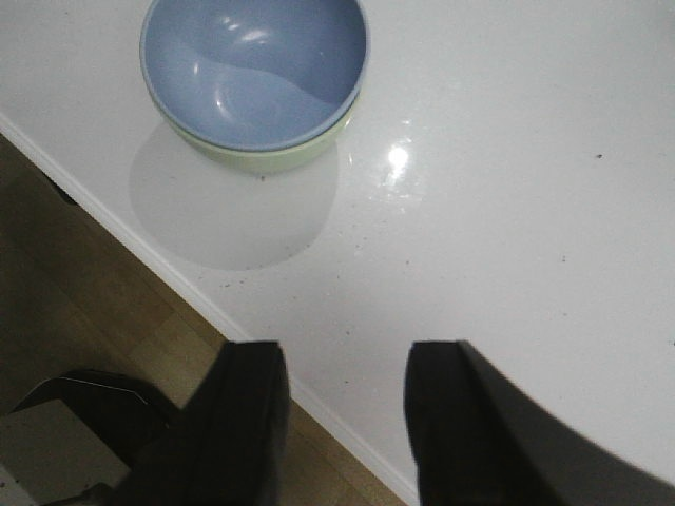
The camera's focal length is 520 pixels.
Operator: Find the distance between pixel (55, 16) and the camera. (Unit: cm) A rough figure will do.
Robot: 40cm
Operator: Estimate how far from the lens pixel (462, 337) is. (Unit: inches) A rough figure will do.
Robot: 13in
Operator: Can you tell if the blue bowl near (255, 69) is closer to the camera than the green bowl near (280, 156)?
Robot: no
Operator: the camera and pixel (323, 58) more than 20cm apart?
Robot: yes
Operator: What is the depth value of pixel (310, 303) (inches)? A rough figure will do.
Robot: 13in
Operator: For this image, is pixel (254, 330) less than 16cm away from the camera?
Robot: no
